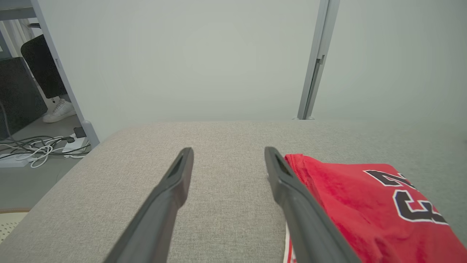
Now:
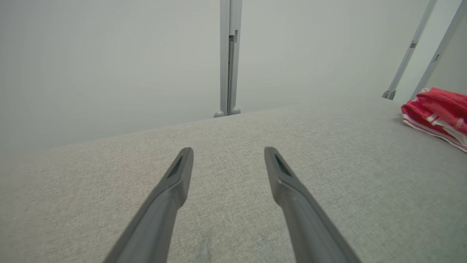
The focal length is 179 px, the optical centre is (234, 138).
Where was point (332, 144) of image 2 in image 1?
[384, 147]
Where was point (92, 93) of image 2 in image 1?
[213, 92]
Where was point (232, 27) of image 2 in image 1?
[320, 53]
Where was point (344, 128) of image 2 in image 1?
[401, 140]
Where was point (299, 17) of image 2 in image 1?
[385, 44]
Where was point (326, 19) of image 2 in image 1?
[415, 47]
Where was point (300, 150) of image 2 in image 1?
[357, 145]
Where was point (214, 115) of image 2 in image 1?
[291, 120]
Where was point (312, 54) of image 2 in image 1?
[396, 77]
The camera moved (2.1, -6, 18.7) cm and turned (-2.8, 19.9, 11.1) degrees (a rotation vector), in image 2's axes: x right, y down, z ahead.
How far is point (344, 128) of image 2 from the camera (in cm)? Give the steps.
Same point in image 1: (401, 140)
Lens distortion: too large to triangulate
Estimated depth ≈ 33.2 cm
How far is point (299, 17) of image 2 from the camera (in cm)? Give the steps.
Same point in image 1: (385, 44)
Lens distortion: too large to triangulate
Estimated depth ≈ 63.4 cm
